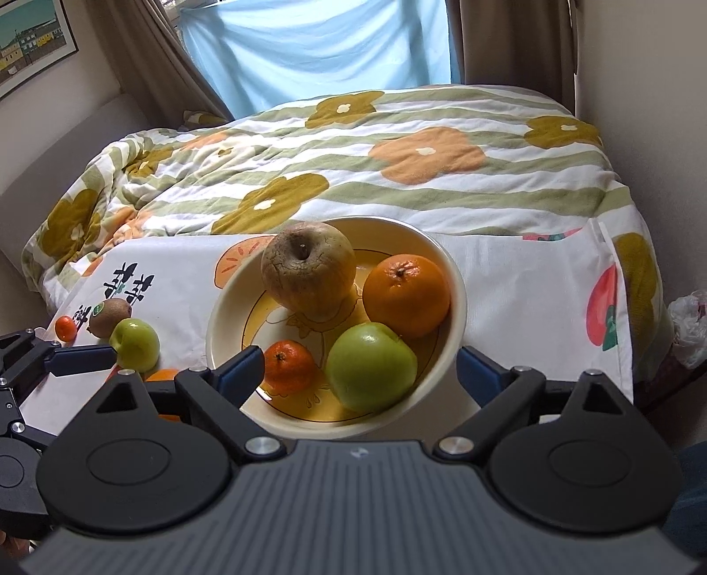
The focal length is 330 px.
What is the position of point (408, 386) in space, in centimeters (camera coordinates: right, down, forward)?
(2.9, 6.5, 17.7)

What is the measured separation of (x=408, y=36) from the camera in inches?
45.53

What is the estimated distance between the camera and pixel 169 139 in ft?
4.175

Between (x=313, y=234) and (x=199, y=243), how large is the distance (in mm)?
231

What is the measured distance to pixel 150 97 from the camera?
1.366 metres

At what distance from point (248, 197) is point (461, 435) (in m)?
0.861

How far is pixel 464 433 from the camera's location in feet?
0.204

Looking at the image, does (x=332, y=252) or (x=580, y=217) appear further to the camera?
(x=580, y=217)

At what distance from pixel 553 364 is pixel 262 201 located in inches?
28.23

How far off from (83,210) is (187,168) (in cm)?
42.5

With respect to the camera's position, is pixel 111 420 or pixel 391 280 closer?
pixel 111 420

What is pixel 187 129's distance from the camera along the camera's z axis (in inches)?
58.88

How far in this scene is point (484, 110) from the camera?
85.1cm

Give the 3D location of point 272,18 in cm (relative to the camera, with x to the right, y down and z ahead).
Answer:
(-39.4, -117.4, 115.4)

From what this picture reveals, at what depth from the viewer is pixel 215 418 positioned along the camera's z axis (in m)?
0.065

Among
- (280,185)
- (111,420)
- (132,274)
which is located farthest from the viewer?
(280,185)

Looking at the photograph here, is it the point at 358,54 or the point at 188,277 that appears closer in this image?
the point at 188,277

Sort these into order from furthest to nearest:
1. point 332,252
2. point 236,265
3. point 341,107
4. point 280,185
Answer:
point 341,107, point 280,185, point 236,265, point 332,252

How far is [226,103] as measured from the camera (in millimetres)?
1523

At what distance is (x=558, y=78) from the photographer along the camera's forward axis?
958mm

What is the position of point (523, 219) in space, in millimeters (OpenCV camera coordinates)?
(294, -93, 527)

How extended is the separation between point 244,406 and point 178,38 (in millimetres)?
1836

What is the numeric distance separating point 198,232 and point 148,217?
0.334 metres
